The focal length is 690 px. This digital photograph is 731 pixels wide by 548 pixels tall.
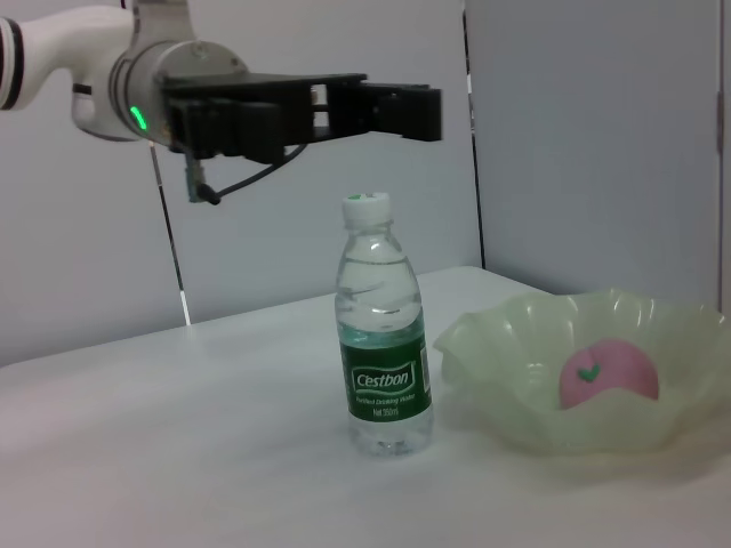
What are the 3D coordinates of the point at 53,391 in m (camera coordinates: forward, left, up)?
(0.675, 0.310, -0.112)

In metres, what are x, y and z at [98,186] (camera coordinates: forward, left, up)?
(0.779, 0.307, 0.100)

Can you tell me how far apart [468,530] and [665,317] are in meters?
0.263

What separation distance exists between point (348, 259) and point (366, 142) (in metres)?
0.438

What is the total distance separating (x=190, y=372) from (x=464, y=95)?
0.493 metres

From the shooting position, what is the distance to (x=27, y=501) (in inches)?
18.86

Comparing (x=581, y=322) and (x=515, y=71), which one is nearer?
(x=581, y=322)

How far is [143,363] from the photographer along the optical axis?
72.1cm

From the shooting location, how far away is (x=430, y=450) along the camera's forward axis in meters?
0.482

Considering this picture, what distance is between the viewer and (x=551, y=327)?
0.580 meters

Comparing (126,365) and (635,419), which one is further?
(126,365)

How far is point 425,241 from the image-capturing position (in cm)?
93.0

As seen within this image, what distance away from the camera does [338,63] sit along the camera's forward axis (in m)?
0.833

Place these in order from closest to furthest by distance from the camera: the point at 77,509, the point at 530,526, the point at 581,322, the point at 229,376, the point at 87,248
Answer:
the point at 530,526
the point at 77,509
the point at 581,322
the point at 229,376
the point at 87,248

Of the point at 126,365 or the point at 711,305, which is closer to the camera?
the point at 711,305

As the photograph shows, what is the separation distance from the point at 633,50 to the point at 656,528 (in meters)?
0.422

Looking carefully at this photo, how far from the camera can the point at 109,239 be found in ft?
2.610

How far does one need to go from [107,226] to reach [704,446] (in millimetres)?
641

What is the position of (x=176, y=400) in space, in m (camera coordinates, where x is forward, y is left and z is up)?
(0.619, 0.175, -0.111)

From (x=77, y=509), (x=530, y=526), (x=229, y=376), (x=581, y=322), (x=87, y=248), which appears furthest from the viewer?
(x=87, y=248)

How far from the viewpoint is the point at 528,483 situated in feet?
1.409

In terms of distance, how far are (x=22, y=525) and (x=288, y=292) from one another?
473 mm

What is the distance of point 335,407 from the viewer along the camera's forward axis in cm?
56.8
